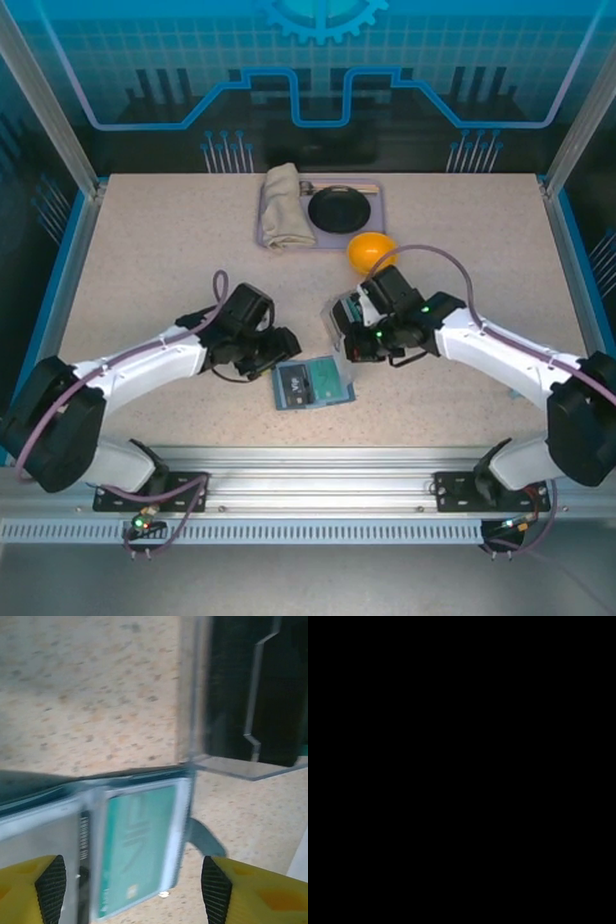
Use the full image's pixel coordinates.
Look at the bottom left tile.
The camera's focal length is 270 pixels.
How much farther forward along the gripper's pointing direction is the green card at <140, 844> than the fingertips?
about 6.8 cm
